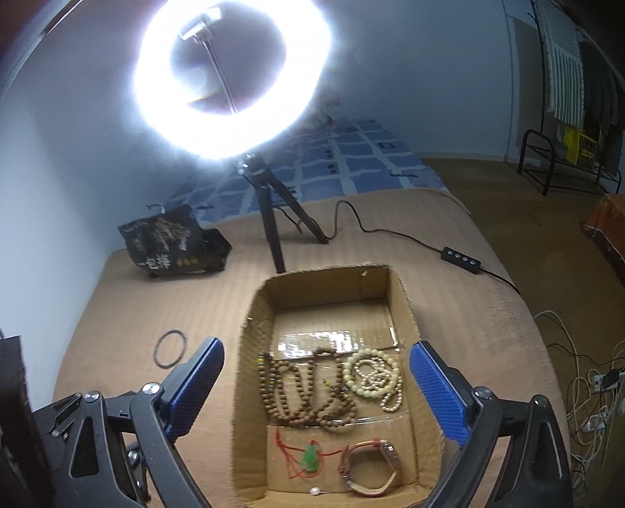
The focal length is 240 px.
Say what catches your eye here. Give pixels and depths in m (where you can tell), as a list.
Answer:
- dark bangle [171, 349]
- black printed bag [172, 242]: 0.399 m
- black tripod [270, 220]: 0.347 m
- open cardboard box [250, 391]: 0.220 m
- cream bead bracelet [371, 375]
- small pearl [315, 491]

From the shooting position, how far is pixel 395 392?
229 mm

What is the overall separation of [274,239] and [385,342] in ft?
0.71

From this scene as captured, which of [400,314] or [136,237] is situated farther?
[136,237]

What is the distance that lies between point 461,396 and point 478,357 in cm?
23.0

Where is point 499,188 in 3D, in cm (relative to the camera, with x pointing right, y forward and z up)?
(112.2, 108.2, 50.3)

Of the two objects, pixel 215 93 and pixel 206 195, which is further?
pixel 206 195

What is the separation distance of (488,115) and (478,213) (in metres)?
1.01

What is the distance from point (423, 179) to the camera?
0.57 meters

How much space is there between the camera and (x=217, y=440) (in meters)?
0.22

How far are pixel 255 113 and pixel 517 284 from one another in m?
0.94

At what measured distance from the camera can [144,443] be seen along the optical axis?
1.62 inches

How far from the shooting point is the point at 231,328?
336 mm

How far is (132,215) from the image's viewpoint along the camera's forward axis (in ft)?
2.21

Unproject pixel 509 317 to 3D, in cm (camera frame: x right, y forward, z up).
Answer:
(27.8, 25.4, -6.6)

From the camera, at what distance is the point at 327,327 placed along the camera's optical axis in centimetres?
30.2

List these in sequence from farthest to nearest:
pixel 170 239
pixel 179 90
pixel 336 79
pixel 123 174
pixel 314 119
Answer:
pixel 336 79, pixel 314 119, pixel 123 174, pixel 170 239, pixel 179 90

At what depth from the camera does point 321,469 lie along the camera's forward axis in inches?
7.08
